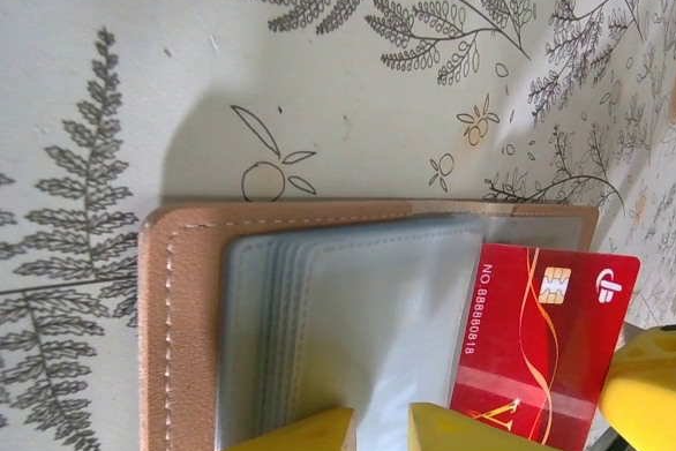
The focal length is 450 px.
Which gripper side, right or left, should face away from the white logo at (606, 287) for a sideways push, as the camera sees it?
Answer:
left
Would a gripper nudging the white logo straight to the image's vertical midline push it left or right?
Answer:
left
